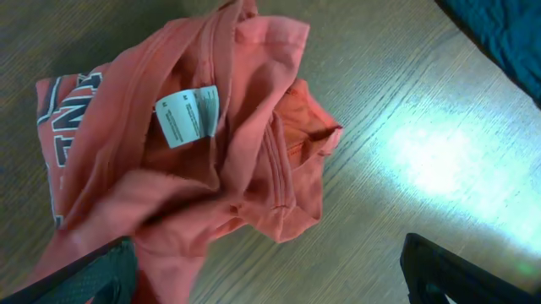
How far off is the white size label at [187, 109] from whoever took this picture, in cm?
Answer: roughly 16.6 cm
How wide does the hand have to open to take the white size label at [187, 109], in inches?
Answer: roughly 1.4 in
